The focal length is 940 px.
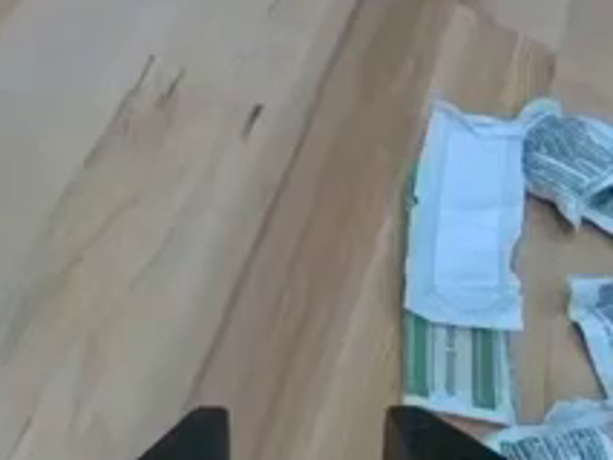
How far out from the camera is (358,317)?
10.53 inches

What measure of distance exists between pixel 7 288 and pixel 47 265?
1.3cm

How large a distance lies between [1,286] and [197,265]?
54 mm

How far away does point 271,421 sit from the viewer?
23.9cm

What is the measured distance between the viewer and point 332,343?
10.21 inches

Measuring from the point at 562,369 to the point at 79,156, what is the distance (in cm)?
15.6

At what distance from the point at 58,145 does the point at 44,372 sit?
73mm

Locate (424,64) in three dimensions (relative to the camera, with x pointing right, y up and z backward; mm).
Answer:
(41, 59, -343)

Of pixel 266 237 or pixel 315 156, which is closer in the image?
pixel 266 237

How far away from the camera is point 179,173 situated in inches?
10.84

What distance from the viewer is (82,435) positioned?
8.59 inches

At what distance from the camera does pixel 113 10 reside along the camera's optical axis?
305mm

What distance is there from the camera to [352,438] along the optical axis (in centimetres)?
24.4

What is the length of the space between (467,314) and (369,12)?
0.131 meters

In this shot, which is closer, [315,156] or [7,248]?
[7,248]

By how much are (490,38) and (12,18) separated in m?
0.179

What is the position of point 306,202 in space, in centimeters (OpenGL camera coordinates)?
(-0.1, 0.8, -28.6)

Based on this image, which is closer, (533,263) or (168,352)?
(168,352)

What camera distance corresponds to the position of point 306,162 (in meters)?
0.295

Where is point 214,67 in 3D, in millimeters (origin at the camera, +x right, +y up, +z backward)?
(-31, 52, -306)

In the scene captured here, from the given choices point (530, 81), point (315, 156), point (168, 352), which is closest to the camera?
point (168, 352)

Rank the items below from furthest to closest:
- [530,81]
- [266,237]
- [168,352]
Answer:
[530,81], [266,237], [168,352]

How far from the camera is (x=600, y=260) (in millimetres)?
314
